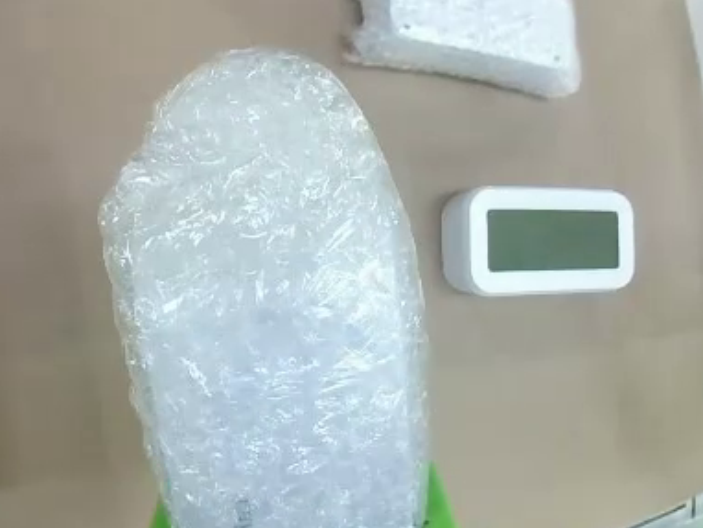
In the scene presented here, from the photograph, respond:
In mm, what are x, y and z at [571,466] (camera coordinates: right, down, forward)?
(181, 158, 501)

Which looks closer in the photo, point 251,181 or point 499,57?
point 251,181

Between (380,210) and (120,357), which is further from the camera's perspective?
(120,357)

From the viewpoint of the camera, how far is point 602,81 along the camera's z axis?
509 millimetres

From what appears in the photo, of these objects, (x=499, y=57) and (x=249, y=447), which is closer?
(x=249, y=447)

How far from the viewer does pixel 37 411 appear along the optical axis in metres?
0.392

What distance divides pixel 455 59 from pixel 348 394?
14.46 inches

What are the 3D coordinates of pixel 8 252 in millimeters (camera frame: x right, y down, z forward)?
(-219, -10, 388)

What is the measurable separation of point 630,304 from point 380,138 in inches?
9.69

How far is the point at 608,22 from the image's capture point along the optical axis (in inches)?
20.19

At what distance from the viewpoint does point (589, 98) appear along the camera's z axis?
1.658 ft

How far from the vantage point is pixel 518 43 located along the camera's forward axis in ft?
1.408

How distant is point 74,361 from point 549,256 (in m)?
0.322

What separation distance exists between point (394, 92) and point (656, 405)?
0.337 meters

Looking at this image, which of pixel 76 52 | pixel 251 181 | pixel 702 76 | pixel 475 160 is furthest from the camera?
pixel 702 76

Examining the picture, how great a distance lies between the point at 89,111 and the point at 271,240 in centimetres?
34.7

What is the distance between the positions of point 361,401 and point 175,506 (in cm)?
4.0

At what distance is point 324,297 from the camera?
10.9 cm

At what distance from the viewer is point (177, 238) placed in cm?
10.6

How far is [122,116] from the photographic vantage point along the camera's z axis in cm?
40.9

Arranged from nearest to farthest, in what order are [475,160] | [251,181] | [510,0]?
1. [251,181]
2. [510,0]
3. [475,160]

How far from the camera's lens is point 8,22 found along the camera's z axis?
0.387 metres

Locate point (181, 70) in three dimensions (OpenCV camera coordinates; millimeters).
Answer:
(-109, -129, 419)
